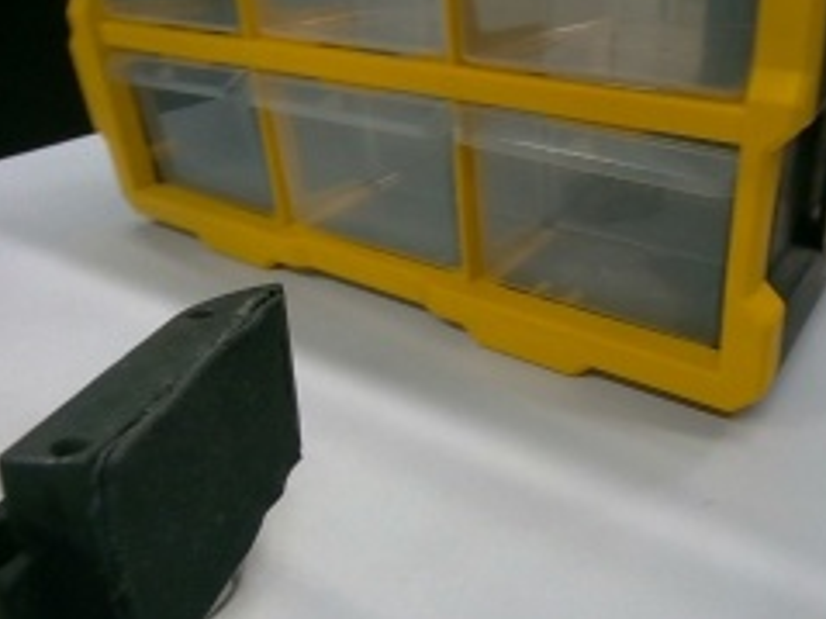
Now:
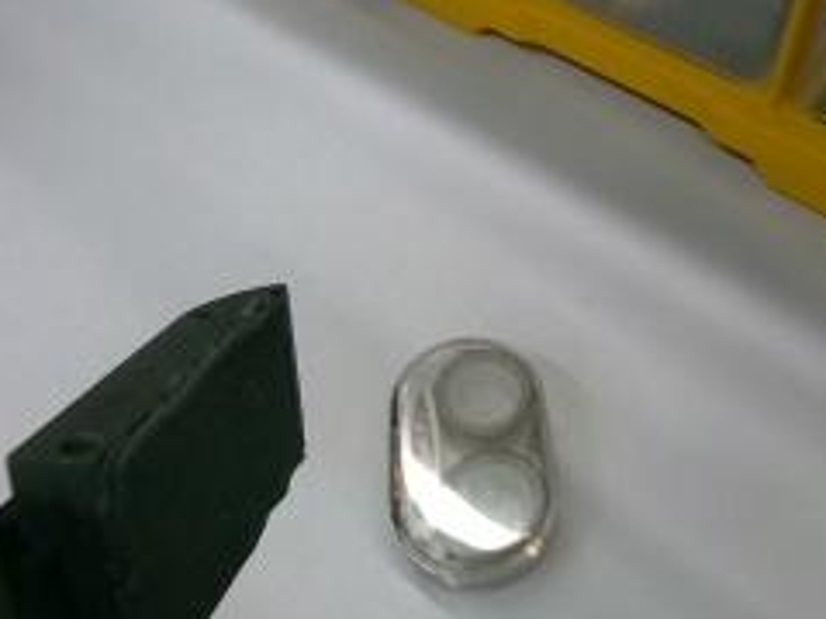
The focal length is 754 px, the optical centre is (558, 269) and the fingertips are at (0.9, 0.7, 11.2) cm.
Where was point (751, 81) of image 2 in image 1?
[455, 267]
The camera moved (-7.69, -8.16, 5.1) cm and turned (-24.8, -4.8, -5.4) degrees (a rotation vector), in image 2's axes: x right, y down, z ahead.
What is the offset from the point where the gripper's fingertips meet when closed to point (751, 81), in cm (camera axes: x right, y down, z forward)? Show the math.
Match in image 1: (455, 267)
Lens distortion: small
With the camera's turn undone = (455, 267) rotated by (24.8, 4.8, 5.4) degrees = (530, -88)
Shift in x = 530 − 751 = -221 px
Pixels from centre = 530 − 558 = -28 px
Depth = (focal length × move right − pixels from centre × move ahead) / shift = (754 × (-7.69) − (-28) × 5.1) / (-221) = (-5798.26 − (-142.8)) / (-221) = -5655.46 / (-221) = 25.6 cm
Right of the camera = (x − centre x) × depth / focal length = (751 − 558) × 25.6 / 754 = 6.6 cm
Down from the camera = (y − centre y) × depth / focal length = (81 − 269) × 25.6 / 754 = -6.4 cm
From the fingertips = (right, down, depth) − fingertips = (6.6, -6.4, 25.6) − (0.9, 0.7, 11.2) = (5.7, -7.1, 14.4) cm
Would the fingertips close on that exact spot? no
